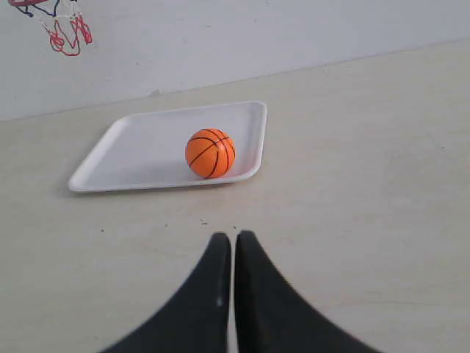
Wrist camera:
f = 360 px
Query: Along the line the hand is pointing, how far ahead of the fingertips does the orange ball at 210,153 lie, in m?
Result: Around 0.290 metres to go.
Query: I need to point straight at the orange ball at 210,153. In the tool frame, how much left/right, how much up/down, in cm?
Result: Move the gripper 2.5 centimetres to the left and 6.1 centimetres down.
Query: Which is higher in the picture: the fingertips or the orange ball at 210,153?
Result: The orange ball at 210,153 is higher in the picture.
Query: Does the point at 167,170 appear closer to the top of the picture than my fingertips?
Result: Yes.
